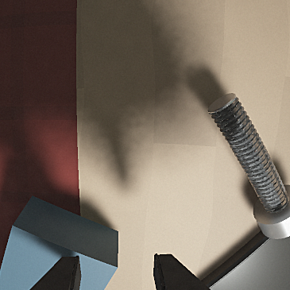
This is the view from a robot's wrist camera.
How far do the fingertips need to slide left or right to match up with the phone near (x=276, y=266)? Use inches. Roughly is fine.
Right: 3 inches
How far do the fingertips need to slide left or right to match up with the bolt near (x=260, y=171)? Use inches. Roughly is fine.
Right: 2 inches
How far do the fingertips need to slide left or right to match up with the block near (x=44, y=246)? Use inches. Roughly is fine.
Left: 1 inch
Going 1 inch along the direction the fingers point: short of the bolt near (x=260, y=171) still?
No
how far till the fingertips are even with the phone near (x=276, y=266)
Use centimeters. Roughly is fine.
2 centimeters
